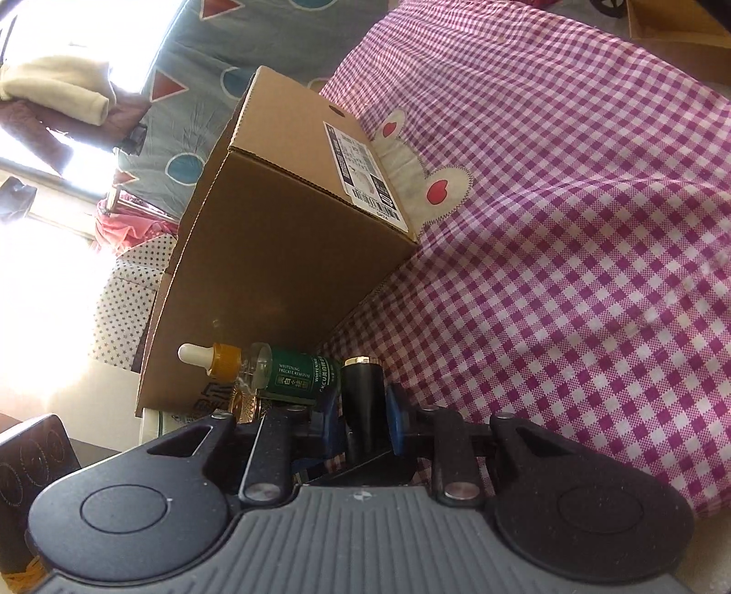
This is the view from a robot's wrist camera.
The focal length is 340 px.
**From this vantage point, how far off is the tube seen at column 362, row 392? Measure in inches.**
5.4 inches

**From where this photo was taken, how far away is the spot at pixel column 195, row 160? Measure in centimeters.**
144.4 centimeters

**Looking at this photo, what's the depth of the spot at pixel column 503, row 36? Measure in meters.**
0.168 meters

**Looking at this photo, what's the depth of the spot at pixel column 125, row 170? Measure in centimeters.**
136.9 centimeters

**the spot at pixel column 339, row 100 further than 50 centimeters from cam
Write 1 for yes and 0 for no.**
0

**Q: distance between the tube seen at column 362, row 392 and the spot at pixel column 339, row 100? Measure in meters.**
0.383 meters

